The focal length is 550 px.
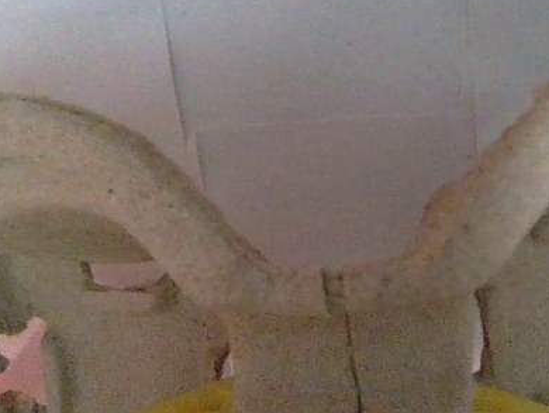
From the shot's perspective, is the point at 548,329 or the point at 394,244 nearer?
the point at 548,329

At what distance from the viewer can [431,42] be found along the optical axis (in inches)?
4.46

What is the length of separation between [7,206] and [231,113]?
61 millimetres

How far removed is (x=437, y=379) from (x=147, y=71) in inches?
3.66

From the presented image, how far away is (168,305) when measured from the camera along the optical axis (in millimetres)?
102

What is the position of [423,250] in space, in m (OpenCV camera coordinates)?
(0.017, 0.005, 0.060)

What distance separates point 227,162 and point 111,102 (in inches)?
1.15

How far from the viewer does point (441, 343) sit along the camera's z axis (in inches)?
2.34

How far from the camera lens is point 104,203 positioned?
65 millimetres

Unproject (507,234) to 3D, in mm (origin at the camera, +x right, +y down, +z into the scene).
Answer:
(25, 3, 57)

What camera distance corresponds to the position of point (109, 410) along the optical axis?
4.41 inches

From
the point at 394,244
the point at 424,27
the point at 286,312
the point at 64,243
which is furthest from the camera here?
the point at 394,244

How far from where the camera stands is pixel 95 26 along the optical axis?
4.74 inches

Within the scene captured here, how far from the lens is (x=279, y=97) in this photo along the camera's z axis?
0.405 ft

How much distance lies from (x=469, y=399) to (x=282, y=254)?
86 millimetres

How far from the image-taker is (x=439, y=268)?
5.7 centimetres

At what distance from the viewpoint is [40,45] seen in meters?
0.124

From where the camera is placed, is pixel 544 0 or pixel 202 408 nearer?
pixel 202 408

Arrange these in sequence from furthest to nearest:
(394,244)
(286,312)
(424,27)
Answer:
(394,244), (424,27), (286,312)

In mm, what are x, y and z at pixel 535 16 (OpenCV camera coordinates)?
(54, -39, 108)

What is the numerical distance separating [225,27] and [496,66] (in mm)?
58

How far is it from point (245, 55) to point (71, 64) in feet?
0.127

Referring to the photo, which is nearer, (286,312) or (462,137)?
(286,312)
